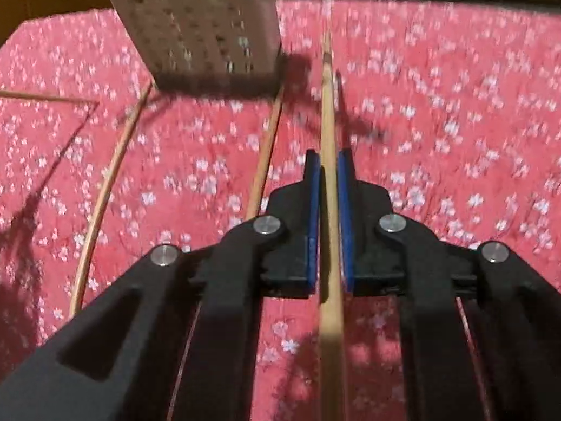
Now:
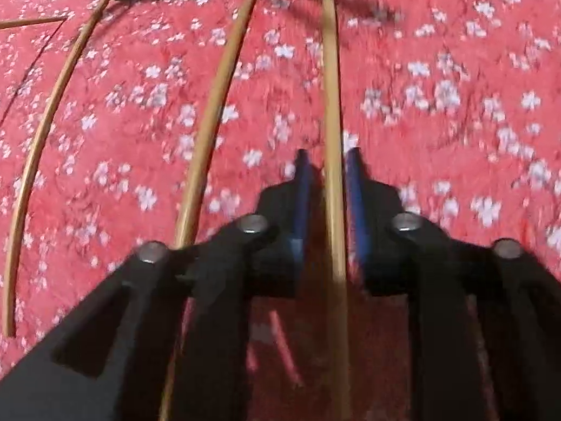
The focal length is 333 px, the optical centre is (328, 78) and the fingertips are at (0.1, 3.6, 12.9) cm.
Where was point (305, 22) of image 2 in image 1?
[318, 137]
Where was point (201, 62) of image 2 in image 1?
[241, 162]
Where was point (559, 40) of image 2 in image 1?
[507, 150]
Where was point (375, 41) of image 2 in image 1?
[369, 156]
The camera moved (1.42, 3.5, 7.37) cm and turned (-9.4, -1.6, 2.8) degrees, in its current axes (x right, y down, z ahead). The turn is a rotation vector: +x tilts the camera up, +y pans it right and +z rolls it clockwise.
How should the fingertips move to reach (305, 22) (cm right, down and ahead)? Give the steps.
Match in image 1: (318, 137)
Lens distortion: small
Without the rotation = (318, 137) rotated by (9.4, 1.6, -2.8) degrees = (329, 82)
Shift in y = 82 - 22 = 60 px
Pixels from centre = 82 - 78 = 4 px
Depth = (focal length * move down - pixels from centre * move ahead) / shift = (333 * 3.5 - 4 * 7.37) / 60 = (1165.5 - 29.48) / 60 = 1136.02 / 60 = 18.9 cm
Right of the camera = (x - centre x) * depth / focal length = (305 - 328) * 18.9 / 333 = -1.3 cm
Down from the camera = (y - centre y) * depth / focal length = (22 - 78) * 18.9 / 333 = -3.2 cm
From the fingertips = (right, down, depth) - fingertips = (-1.3, -3.2, 18.9) - (0.1, 3.6, 12.9) = (-1.4, -6.8, 6.0) cm
Is that point where the fingertips would close? no
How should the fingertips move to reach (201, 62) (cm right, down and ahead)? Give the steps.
Match in image 1: (241, 162)
Lens distortion: small
Without the rotation = (241, 162) rotated by (9.4, 1.6, -2.8) degrees = (256, 109)
Shift in x = 256 - 201 = 55 px
Pixels from centre = 256 - 328 = -72 px
Depth = (focal length * move right - pixels from centre * move ahead) / shift = (333 * 1.42 - (-72) * 7.37) / 55 = (472.86 - (-530.64)) / 55 = 1003.5 / 55 = 18.2 cm
Right of the camera ~ -7.3 cm
Down from the camera ~ -0.9 cm
From the fingertips = (right, down, depth) - fingertips = (-7.3, -0.9, 18.2) - (0.1, 3.6, 12.9) = (-7.4, -4.5, 5.3) cm
Is that point where the fingertips would close? no
